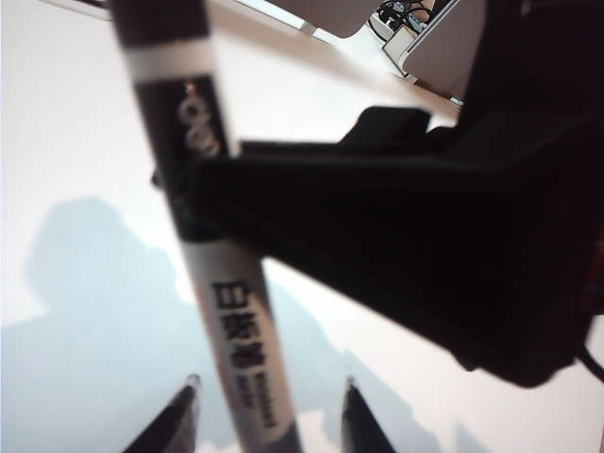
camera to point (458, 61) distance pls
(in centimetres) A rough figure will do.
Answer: The camera is 103 cm from point (458, 61).
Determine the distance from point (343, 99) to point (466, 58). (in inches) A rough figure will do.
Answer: Around 21 in, point to point.
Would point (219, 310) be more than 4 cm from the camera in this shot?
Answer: yes
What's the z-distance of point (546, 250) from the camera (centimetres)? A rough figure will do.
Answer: I'd say 9 cm.
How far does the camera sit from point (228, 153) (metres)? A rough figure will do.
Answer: I'd estimate 0.07 m.
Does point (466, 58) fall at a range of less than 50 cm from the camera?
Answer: no
